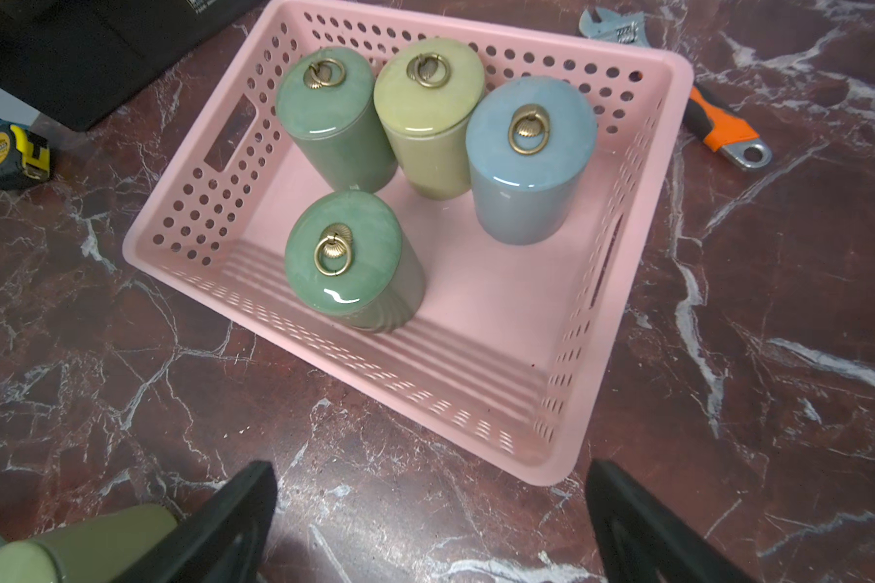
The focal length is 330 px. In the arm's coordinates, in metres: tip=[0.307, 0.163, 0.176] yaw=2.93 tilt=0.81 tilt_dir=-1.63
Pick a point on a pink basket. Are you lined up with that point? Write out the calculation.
Pink basket: pixel (491, 369)
Going straight down, the gripper lands at: (455, 447)
Gap right in the picture: about 0.021 m
Gap up in the picture: about 0.045 m
Picture right, in the arm's axes = (cos(yaw), sin(yaw)) = (cos(2.93), sin(2.93)) = (-0.978, 0.210)
Picture up, in the arm's axes = (-sin(yaw), cos(yaw)) = (-0.210, -0.978)
Move = gap right * picture right + gap up * picture up = 0.021 * (-0.978, 0.210) + 0.045 * (-0.210, -0.978) = (-0.030, -0.040) m
Goal = tip + move = (0.307, 0.163) + (-0.030, -0.040) = (0.277, 0.123) m
Length of the move = sqrt((-0.030)^2 + (-0.040)^2) = 0.050 m
Lined up (within 0.02 m)? 0.050 >= 0.02, so no
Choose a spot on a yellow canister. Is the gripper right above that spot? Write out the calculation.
Yellow canister: pixel (432, 80)
Going straight down, the gripper lands at: (455, 447)
Gap right in the picture: about -0.009 m
Gap up in the picture: about 0.211 m
Picture right, in the arm's axes = (cos(yaw), sin(yaw)) = (cos(2.93), sin(2.93)) = (-0.978, 0.210)
Picture up, in the arm's axes = (-sin(yaw), cos(yaw)) = (-0.210, -0.978)
Move = gap right * picture right + gap up * picture up = -0.009 * (-0.978, 0.210) + 0.211 * (-0.210, -0.978) = (-0.036, -0.208) m
Goal = tip + move = (0.307, 0.163) + (-0.036, -0.208) = (0.271, -0.045) m
Length of the move = sqrt((-0.036)^2 + (-0.208)^2) = 0.211 m
Lined up (within 0.02 m)? 0.211 >= 0.02, so no
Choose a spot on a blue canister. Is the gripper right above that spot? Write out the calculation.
Blue canister: pixel (533, 125)
Going straight down, the gripper lands at: (455, 447)
Gap right in the picture: about 0.051 m
Gap up in the picture: about 0.167 m
Picture right, in the arm's axes = (cos(yaw), sin(yaw)) = (cos(2.93), sin(2.93)) = (-0.978, 0.210)
Picture up, in the arm's axes = (-sin(yaw), cos(yaw)) = (-0.210, -0.978)
Move = gap right * picture right + gap up * picture up = 0.051 * (-0.978, 0.210) + 0.167 * (-0.210, -0.978) = (-0.085, -0.153) m
Goal = tip + move = (0.307, 0.163) + (-0.085, -0.153) = (0.222, 0.010) m
Length of the move = sqrt((-0.085)^2 + (-0.153)^2) = 0.175 m
Lined up (within 0.02 m)? 0.175 >= 0.02, so no
